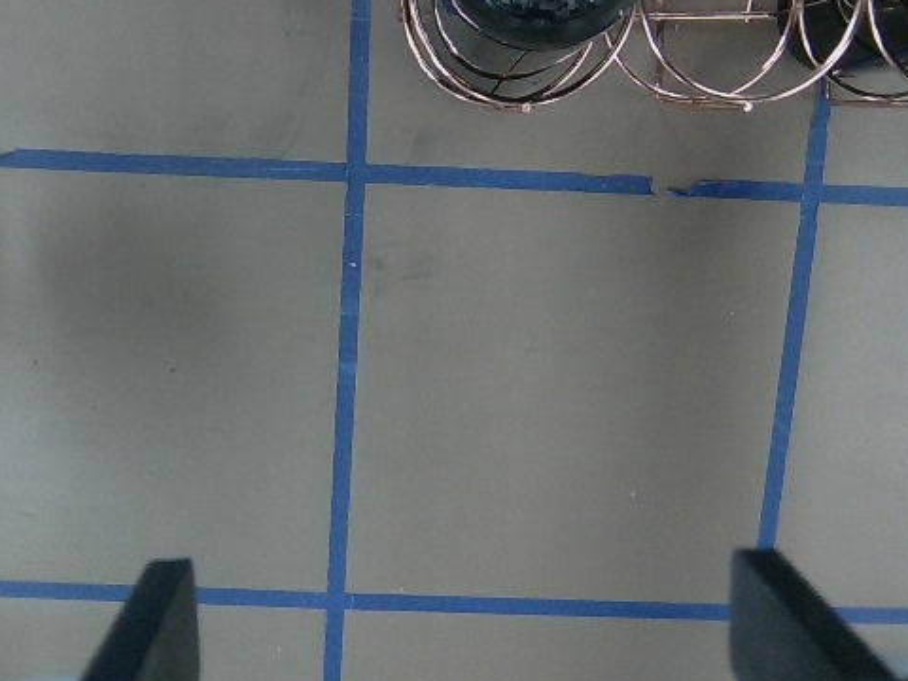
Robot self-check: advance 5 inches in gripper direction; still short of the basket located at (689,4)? yes
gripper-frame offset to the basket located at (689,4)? right by 0.136 meters; up by 0.155 meters; forward by 0.291 meters
